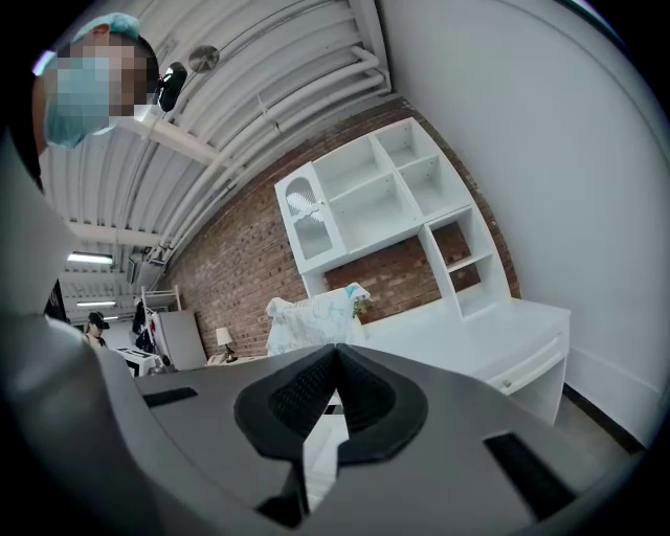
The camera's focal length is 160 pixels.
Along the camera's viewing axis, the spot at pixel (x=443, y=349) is 62.6 centimeters out.
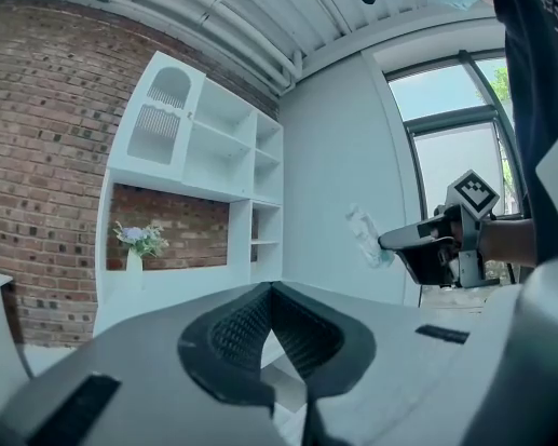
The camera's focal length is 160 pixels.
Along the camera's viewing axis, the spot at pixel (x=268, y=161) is 116.7 centimeters out.
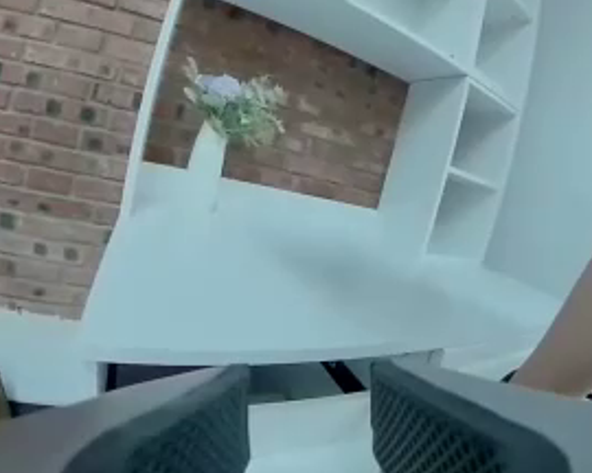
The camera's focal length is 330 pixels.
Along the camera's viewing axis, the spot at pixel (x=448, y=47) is 79.7 centimeters out.
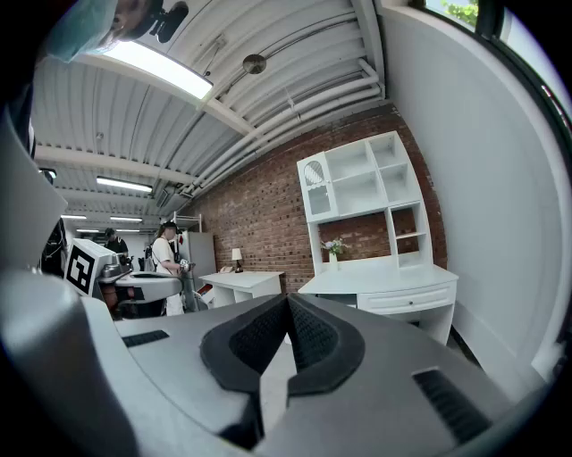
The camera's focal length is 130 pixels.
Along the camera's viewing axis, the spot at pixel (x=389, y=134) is 91.8 centimeters out.
